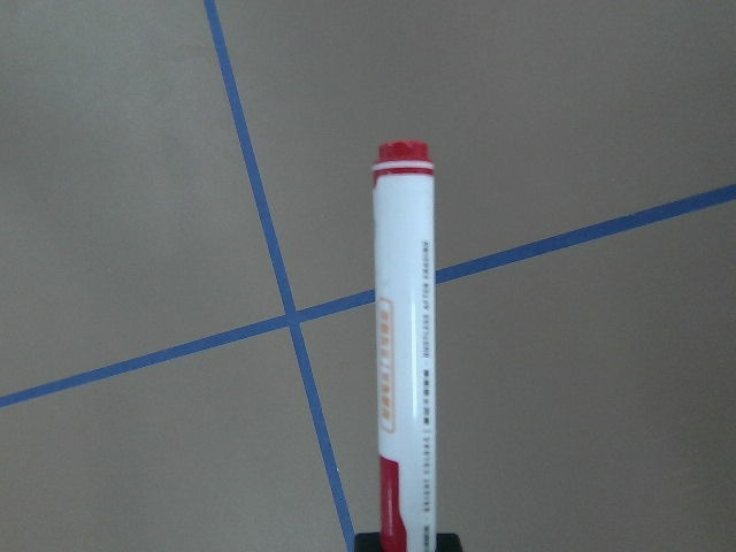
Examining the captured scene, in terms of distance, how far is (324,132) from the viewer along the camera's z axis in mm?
437

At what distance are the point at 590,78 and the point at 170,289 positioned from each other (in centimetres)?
38.3

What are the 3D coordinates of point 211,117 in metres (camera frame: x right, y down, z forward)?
(-0.138, -0.141, 0.468)

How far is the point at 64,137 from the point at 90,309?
0.554ft

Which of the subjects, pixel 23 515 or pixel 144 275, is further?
pixel 23 515

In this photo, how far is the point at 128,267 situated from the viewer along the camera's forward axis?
19.55 inches

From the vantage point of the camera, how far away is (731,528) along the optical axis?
1.175 feet

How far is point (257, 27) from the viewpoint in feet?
1.487

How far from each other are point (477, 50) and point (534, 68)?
0.044 meters

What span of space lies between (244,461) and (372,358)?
0.495 ft

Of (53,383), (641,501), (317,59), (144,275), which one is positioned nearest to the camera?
(641,501)

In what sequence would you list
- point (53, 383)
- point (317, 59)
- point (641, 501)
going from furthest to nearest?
point (53, 383) > point (317, 59) > point (641, 501)

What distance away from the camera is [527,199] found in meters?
0.392

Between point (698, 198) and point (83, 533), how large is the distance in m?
0.606

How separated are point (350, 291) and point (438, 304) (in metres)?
0.073

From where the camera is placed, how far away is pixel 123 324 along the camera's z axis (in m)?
0.499

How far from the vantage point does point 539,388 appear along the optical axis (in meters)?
0.393

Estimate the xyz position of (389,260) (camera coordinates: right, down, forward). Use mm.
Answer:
(5, -4, 123)

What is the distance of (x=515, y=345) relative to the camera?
39.7cm

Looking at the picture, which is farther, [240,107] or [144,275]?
[144,275]

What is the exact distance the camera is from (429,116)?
0.412 meters

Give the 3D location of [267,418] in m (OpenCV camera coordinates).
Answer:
(-0.086, 0.120, 0.458)
